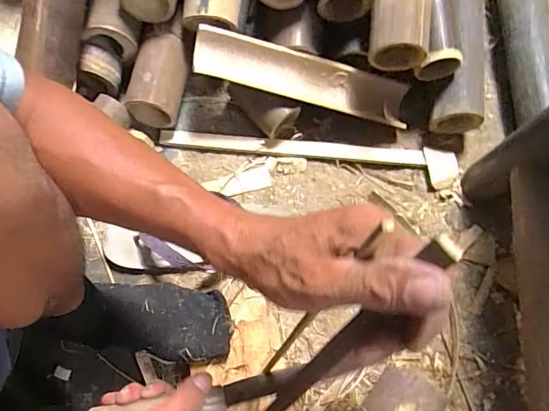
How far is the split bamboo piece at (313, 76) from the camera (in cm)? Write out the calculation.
Opposite edges: (194, 46), (402, 103)
Physical size: about 28.6 cm
Apparent size = sqrt((402 - 194)^2 + (103 - 46)^2) = 216 px
Focal length: about 440 px
Distance from the camera = focal length * physical size / apparent size = 440 * 28.6 / 216 = 58.3 cm
